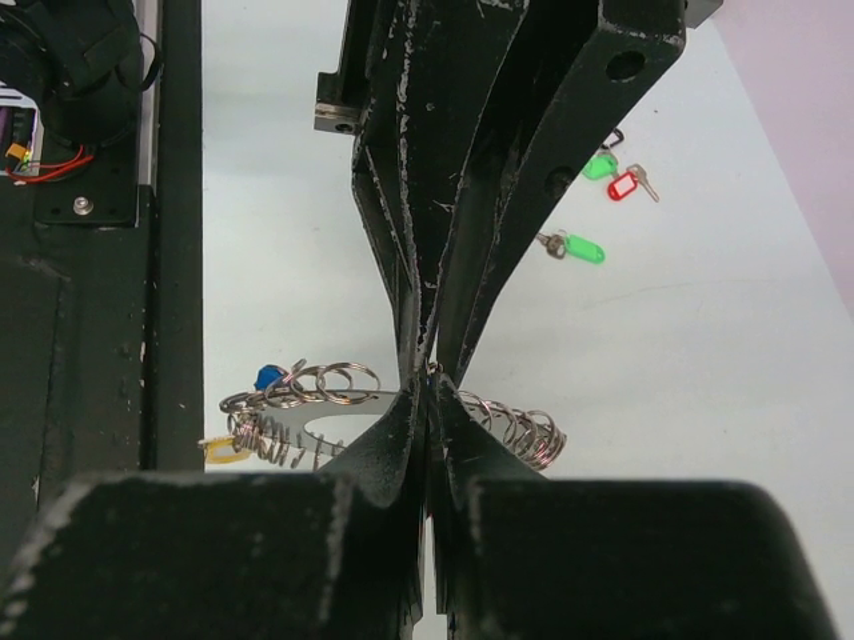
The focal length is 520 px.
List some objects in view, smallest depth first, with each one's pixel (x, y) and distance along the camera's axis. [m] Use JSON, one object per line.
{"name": "silver key", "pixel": [554, 244], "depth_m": 0.532}
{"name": "green key tag", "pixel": [577, 247], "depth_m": 0.535}
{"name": "red key tag", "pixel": [625, 184], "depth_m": 0.587}
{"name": "green key tag", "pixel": [605, 164], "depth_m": 0.590}

